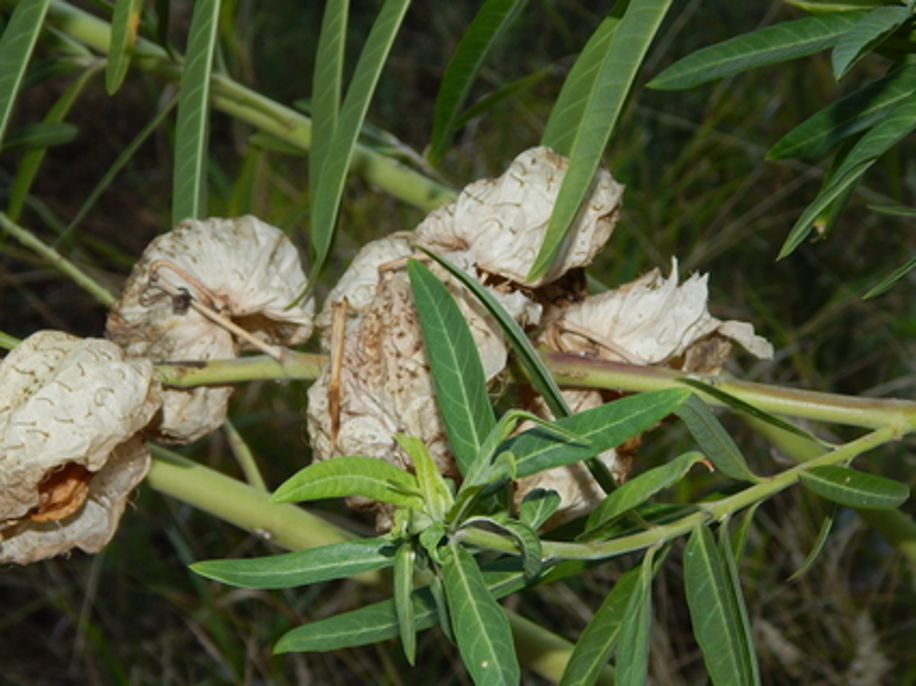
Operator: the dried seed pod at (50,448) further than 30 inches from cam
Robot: No.
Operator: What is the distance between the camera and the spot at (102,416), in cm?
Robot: 33.5 centimetres.
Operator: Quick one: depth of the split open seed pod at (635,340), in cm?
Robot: 35.0 centimetres.
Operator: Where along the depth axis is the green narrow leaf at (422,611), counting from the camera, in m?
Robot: 0.335 metres.
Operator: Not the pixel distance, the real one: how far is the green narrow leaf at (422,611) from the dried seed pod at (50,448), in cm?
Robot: 8.0 centimetres.
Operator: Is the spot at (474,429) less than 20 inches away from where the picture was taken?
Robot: Yes.
